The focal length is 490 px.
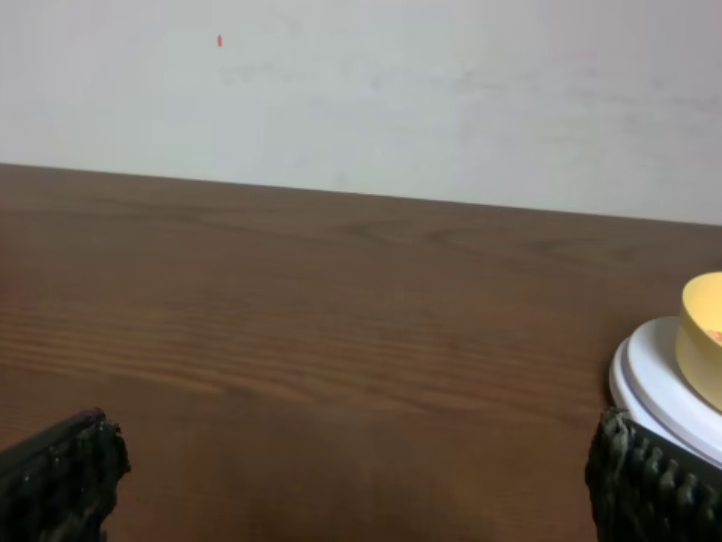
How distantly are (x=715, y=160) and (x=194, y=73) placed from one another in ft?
2.030

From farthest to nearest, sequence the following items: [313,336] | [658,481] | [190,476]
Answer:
1. [313,336]
2. [190,476]
3. [658,481]

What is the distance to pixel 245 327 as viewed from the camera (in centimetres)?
37.5

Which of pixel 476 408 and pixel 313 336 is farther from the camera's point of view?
pixel 313 336

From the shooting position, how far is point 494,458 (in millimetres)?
284

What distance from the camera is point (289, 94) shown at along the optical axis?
0.569m

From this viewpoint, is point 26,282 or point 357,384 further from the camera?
point 26,282

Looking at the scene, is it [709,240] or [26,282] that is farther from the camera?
[709,240]

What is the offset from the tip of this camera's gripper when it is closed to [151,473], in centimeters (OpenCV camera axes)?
(-11.4, 7.7, 17.0)

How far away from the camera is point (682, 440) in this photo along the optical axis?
0.277m

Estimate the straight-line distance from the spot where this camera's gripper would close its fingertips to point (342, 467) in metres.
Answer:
0.195

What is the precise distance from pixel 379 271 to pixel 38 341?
0.274 metres

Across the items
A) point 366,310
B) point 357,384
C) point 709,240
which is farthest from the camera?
point 709,240

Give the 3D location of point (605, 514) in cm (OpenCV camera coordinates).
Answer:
(4.5, 4.5, 9.0)

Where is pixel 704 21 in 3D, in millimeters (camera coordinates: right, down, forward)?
(355, -258, 500)

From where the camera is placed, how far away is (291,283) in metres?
0.428

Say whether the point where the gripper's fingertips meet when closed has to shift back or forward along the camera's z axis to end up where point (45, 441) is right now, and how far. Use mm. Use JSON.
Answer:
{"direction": "back", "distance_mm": 21}

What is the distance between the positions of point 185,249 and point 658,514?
45.1 cm

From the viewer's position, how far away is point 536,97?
1.799 feet

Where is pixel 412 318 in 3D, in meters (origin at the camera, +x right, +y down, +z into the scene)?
(0.042, 0.038, 0.394)

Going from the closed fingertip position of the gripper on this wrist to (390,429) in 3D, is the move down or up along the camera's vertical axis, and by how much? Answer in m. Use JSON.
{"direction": "down", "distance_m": 0.063}

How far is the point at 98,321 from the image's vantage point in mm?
372

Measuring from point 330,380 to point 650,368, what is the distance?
20.8cm

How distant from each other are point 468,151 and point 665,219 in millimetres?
268

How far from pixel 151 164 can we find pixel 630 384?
0.583 meters

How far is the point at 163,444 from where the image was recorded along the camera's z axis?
0.922 feet

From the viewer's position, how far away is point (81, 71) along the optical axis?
0.574 meters
